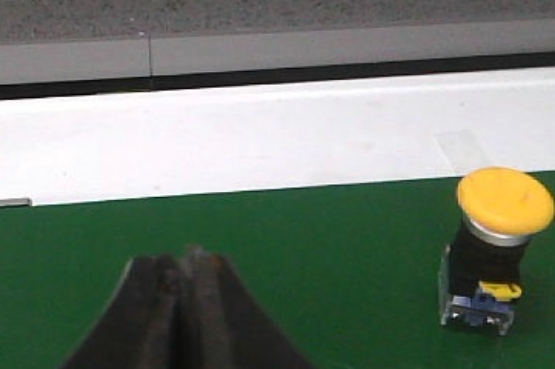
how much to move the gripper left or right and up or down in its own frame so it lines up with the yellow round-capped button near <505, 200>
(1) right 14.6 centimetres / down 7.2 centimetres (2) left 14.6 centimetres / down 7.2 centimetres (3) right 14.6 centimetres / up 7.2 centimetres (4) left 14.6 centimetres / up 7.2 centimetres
1
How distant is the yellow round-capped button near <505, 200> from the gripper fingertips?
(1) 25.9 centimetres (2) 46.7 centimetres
1
